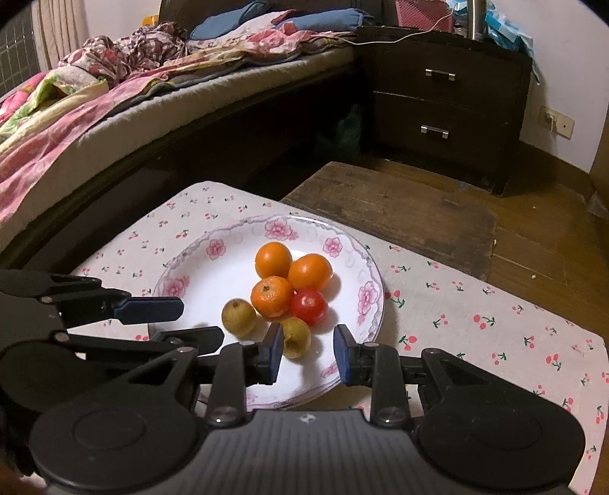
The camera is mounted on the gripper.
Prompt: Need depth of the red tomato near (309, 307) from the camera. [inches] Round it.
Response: 8 in, roughly.

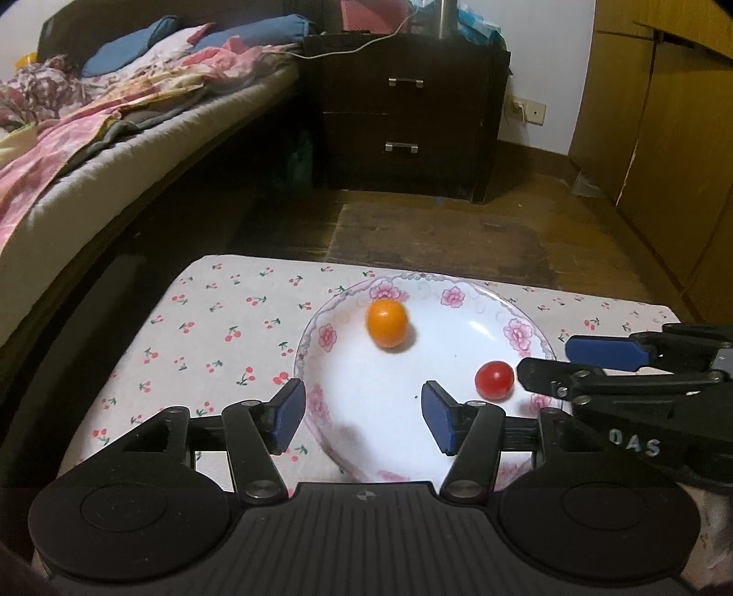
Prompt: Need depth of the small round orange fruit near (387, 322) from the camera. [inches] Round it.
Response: 9 in, roughly.

